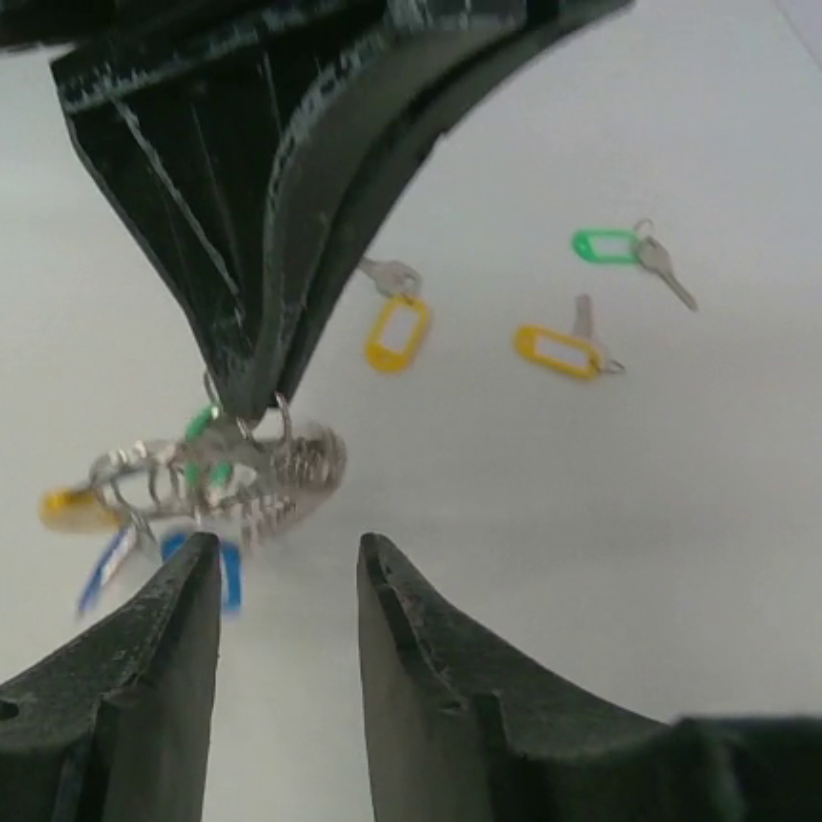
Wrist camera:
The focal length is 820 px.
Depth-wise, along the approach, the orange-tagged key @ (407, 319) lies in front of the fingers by 0.234 meters.
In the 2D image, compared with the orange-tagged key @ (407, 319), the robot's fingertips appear lower.
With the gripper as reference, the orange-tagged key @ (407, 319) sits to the right.
